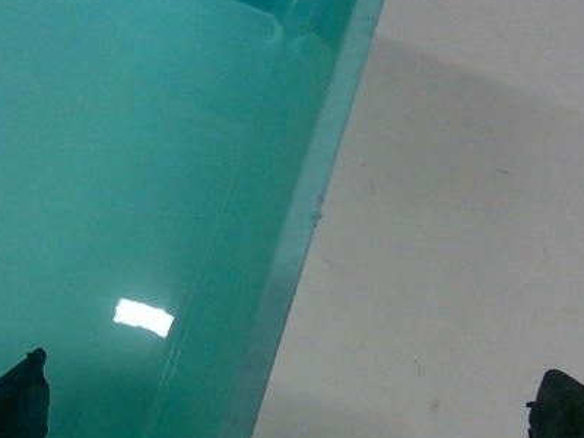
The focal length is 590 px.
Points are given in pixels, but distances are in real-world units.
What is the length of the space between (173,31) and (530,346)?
0.483ft

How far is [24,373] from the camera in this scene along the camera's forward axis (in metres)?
0.087

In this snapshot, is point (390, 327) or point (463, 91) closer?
point (390, 327)

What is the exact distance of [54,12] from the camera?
180 millimetres

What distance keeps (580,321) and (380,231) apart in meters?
0.068

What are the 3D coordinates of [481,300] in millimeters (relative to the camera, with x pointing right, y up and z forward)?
(56, -25, 180)

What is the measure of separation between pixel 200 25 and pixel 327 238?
81mm

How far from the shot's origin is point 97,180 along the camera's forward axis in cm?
16.9

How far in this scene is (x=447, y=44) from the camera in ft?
0.683

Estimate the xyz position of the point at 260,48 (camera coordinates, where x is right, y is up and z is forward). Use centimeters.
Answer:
(-1.1, 5.5, 19.3)

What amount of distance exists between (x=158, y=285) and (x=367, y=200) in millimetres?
68

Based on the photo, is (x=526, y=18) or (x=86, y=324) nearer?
(x=86, y=324)

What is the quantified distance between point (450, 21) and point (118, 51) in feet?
0.375

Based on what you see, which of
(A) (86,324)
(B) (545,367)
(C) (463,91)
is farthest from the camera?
(C) (463,91)

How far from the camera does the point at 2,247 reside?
0.517 ft

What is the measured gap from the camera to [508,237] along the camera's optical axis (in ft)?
0.620

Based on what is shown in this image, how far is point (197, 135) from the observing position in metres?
0.180

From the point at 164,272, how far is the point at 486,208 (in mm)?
103

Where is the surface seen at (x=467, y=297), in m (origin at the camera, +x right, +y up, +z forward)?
(0.052, -0.024, 0.179)

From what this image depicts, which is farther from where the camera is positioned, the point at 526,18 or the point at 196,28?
the point at 526,18

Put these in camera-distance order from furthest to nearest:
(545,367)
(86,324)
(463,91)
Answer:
(463,91)
(545,367)
(86,324)

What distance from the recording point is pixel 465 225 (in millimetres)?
187

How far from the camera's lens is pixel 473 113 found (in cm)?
20.2
